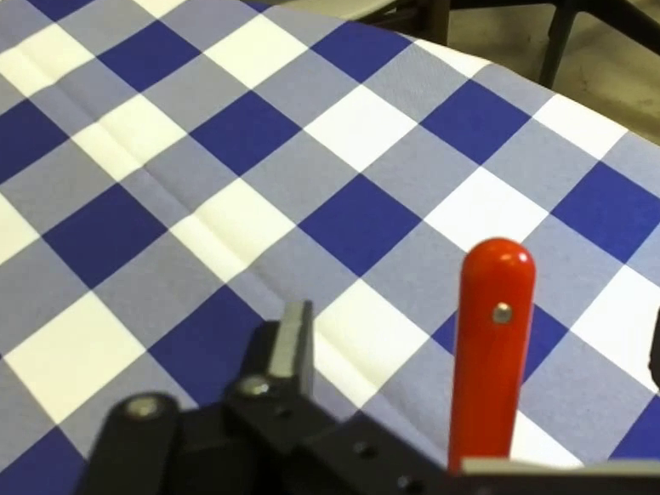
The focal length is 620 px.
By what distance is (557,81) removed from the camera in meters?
1.443

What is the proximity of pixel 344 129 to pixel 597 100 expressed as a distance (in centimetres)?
126.6

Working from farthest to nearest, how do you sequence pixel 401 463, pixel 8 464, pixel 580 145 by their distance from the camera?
pixel 580 145 > pixel 8 464 > pixel 401 463

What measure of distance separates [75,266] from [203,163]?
81 mm

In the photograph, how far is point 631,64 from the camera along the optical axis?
4.801 ft

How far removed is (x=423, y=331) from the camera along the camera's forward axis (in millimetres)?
271

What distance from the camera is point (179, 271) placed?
0.296 m

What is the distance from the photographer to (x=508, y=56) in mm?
1467

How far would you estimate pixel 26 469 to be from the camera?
0.252 metres

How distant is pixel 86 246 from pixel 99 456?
230 mm

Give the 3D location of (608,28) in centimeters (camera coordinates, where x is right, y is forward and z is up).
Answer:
(69.0, 151.6, 54.3)

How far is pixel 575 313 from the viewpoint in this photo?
271 millimetres

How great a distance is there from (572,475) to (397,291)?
0.620 ft

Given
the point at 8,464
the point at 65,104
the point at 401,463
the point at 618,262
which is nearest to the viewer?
the point at 401,463

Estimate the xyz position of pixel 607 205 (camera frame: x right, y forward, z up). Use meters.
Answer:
(0.137, 0.300, 0.021)

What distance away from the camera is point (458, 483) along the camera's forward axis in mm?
84

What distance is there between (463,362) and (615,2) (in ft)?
4.513

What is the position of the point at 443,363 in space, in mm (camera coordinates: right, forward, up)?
(49, 264, -50)

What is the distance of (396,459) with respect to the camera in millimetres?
88

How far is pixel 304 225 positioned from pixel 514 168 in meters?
0.111

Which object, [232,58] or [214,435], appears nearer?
[214,435]

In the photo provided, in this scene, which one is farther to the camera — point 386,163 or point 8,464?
point 386,163

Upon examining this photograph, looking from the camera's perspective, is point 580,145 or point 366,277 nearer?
point 366,277
